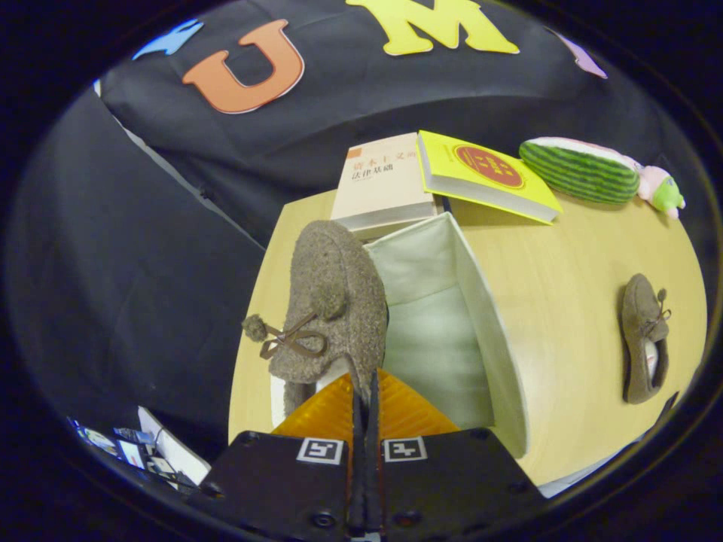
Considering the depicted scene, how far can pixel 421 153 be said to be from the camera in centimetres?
37.8

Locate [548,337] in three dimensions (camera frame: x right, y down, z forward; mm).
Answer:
(266, 108, 254)

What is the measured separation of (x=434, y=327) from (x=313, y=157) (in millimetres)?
600

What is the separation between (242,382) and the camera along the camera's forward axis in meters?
0.395

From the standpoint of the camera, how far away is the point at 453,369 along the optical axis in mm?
286

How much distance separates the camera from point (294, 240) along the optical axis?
22.87 inches

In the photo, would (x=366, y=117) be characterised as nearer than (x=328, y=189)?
Yes

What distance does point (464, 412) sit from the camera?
24.3 centimetres

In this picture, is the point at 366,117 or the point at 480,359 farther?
the point at 366,117

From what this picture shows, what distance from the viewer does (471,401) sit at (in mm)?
249

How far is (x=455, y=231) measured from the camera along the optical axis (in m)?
0.250

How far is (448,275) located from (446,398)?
19.9 centimetres

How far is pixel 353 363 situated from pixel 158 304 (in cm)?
81.7

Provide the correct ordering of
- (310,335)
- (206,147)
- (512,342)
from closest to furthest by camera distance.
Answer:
1. (310,335)
2. (512,342)
3. (206,147)

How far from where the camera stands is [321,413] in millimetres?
90

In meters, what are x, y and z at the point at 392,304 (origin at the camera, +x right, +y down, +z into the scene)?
(0.049, 0.060, 0.375)

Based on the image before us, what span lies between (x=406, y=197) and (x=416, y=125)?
1.131ft

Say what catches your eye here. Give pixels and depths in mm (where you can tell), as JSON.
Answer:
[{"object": "watermelon-striped plush toy", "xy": [589, 172]}, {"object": "held shoe", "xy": [325, 309]}, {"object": "worktop", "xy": [566, 361]}, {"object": "beige book", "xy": [382, 184], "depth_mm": 387}, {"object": "yellow book", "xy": [483, 177], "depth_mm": 314}, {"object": "storage box", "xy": [476, 301]}]
